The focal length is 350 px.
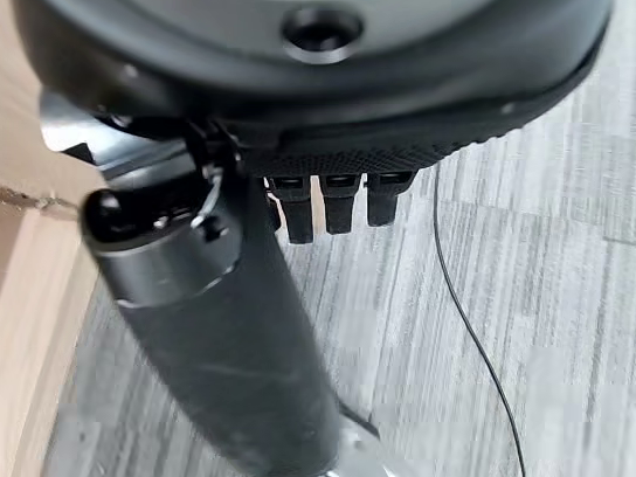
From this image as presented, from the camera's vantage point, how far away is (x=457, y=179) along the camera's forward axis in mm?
608

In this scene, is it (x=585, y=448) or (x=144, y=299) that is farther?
(x=585, y=448)

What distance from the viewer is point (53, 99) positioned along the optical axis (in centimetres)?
5.7

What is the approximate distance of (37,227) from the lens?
19.47 inches

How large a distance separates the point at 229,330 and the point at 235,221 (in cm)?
2.8

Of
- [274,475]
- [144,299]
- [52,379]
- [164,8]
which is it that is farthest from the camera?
[52,379]

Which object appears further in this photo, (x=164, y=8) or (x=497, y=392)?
(x=497, y=392)

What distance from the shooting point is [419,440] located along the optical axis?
0.517 meters

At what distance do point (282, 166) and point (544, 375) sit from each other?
62.4 cm

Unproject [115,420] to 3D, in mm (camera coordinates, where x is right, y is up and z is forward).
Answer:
(-324, -290, 527)

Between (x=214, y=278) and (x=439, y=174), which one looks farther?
(x=439, y=174)

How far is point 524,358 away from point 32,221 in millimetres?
763

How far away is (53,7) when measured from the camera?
4.3cm

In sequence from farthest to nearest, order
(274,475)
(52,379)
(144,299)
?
(52,379)
(274,475)
(144,299)

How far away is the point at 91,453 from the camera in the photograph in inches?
20.27

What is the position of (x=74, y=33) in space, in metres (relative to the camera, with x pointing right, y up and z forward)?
(-0.031, 0.026, 0.045)

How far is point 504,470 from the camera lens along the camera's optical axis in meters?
0.507

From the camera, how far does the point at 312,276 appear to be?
57.6cm

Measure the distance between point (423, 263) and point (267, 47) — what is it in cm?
56.6

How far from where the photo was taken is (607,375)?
53.7 centimetres

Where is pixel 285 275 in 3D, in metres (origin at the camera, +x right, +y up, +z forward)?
(-0.009, -0.010, 0.093)

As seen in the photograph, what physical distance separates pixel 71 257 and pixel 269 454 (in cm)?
52.2

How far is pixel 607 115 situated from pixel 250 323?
0.776m
